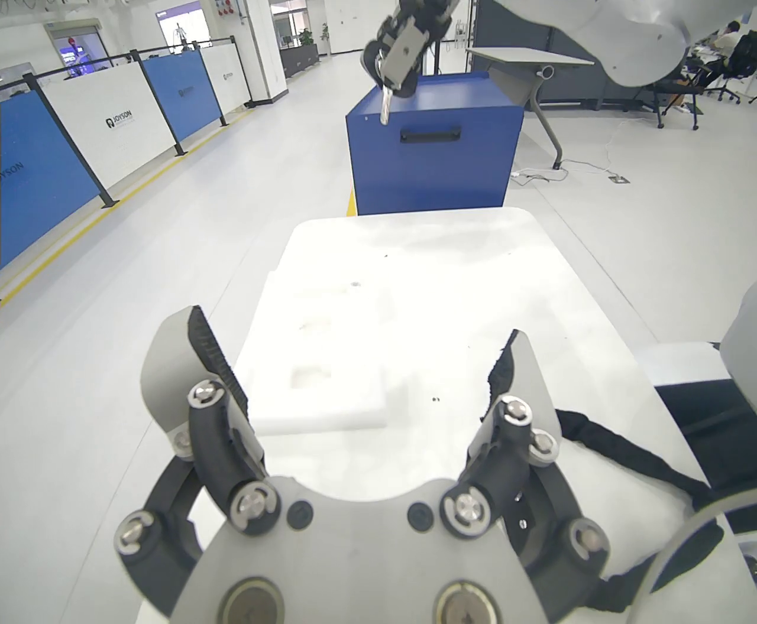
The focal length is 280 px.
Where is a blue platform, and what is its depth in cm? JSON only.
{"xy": [445, 150], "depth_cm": 67.8}
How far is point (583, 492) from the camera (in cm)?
28.0
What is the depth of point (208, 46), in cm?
429.1
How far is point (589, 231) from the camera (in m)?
1.623
